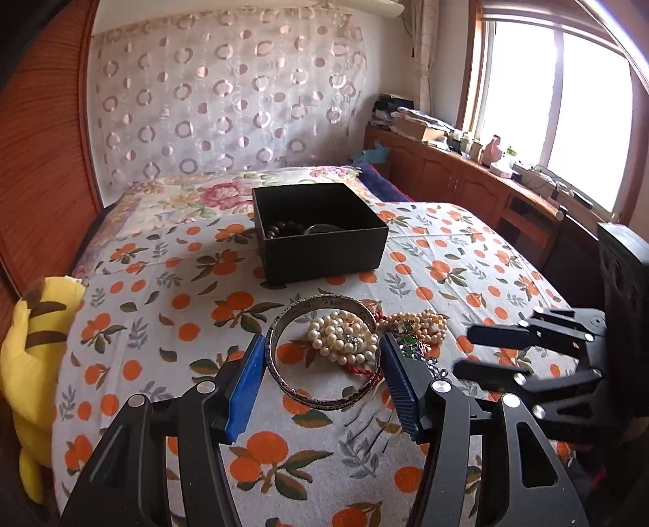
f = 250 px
[request] Find the depth of the sheet at pixel (446, 251). Reply in plain English.
[reply] 33.1 cm, roughly.
[request] 30 cm: is the bed at pixel (152, 300) farther than that from the camera? Return a boolean.
[reply] False
